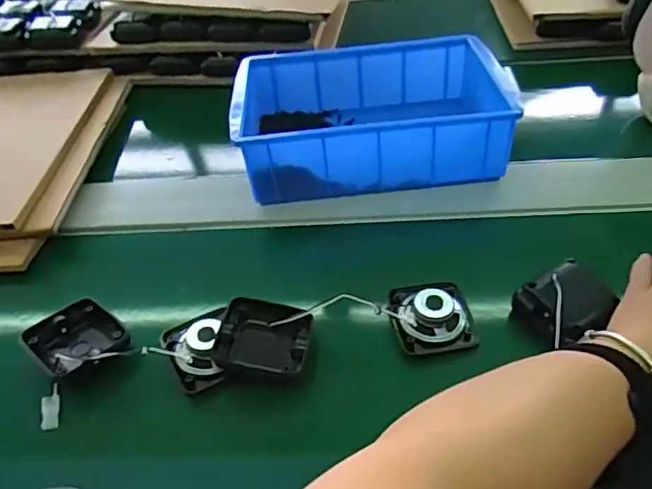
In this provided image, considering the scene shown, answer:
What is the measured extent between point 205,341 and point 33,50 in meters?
0.626

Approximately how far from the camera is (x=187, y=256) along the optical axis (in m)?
0.630

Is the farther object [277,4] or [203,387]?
[277,4]

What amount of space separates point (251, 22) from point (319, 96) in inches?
6.36

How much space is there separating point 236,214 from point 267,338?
215 mm

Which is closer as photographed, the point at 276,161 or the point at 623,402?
the point at 623,402

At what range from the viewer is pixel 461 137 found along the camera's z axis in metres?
0.542

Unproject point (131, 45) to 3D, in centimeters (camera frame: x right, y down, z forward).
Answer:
(-28.3, -29.0, 80.2)

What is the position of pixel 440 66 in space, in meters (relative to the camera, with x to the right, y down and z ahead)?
(0.148, -0.229, 0.688)

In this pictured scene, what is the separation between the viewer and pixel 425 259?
73.3cm

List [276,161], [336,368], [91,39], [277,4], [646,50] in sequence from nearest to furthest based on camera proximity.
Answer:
[336,368]
[276,161]
[646,50]
[91,39]
[277,4]

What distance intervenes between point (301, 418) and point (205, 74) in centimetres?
55.6

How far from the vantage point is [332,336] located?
0.438 m

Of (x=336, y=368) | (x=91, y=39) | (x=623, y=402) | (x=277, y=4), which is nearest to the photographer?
(x=623, y=402)

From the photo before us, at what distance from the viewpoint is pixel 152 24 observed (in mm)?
795

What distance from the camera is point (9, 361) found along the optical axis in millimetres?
487

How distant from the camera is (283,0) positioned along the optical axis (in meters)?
0.950

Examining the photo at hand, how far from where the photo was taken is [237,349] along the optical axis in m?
0.437

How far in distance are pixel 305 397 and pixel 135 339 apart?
0.154 meters

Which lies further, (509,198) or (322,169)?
(509,198)

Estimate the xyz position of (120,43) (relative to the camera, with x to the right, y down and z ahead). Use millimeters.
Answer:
(-298, -291, 798)

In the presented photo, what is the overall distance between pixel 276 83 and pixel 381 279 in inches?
11.56

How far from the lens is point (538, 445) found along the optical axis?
251mm
